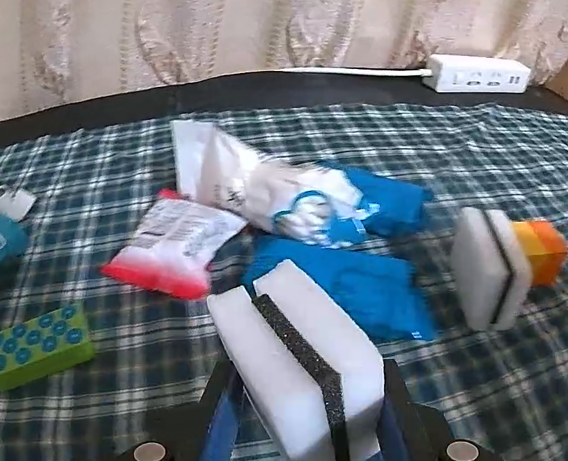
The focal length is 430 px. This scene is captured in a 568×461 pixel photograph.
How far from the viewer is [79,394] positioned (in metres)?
0.178

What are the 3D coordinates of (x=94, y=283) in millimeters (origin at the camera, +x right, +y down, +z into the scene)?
(-113, 30, 234)

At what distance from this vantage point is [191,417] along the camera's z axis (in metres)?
0.085

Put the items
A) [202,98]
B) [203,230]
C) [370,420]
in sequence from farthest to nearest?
[202,98]
[203,230]
[370,420]

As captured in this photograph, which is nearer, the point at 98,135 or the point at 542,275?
the point at 542,275

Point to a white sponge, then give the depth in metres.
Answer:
(300, 362), 0.094 metres

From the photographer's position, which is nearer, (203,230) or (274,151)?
(203,230)

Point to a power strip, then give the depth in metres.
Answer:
(478,80), 0.510 metres

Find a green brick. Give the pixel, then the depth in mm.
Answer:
[38, 344], 182 mm

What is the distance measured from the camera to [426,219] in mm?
291

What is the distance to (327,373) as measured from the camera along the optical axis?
90 millimetres

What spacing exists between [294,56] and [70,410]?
0.432 metres

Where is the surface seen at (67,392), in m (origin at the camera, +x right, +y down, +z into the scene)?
(-0.107, 0.077, 0.178)

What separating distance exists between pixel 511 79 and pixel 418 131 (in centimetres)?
26.1

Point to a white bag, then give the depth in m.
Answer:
[265, 190], 0.237 m

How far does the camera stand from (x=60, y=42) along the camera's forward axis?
370 mm

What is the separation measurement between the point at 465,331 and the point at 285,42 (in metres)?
0.378

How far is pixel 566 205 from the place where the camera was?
0.319 meters

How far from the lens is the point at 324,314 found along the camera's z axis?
10.5 centimetres

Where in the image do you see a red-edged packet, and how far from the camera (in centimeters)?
(175, 246), 22.4 centimeters

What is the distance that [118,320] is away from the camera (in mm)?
214

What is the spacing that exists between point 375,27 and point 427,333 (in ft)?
1.340

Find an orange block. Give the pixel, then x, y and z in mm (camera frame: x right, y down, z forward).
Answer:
(540,248), at (157, 9, 227)
